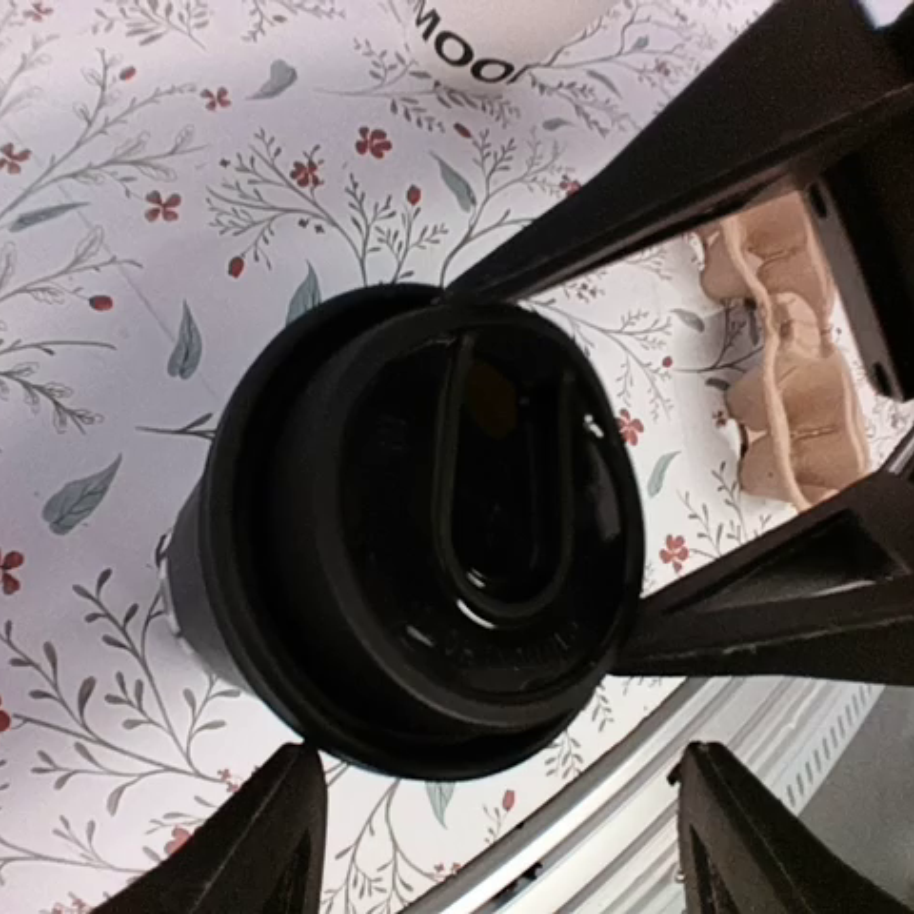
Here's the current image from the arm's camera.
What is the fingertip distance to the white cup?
27.1 centimeters
